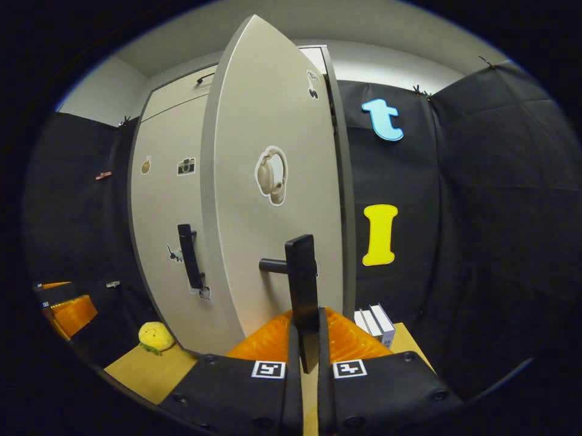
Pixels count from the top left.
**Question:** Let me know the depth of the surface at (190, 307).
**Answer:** It's about 123 mm away.

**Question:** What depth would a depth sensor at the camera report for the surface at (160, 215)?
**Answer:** 118 mm.

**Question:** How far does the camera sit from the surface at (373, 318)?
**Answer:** About 154 mm from the camera.

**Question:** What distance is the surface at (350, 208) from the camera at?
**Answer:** Estimated at 99 mm.

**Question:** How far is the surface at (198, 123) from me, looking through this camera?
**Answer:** Approximately 106 mm.

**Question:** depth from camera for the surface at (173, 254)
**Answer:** Somewhere near 119 mm.

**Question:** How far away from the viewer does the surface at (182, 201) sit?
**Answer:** About 113 mm from the camera.

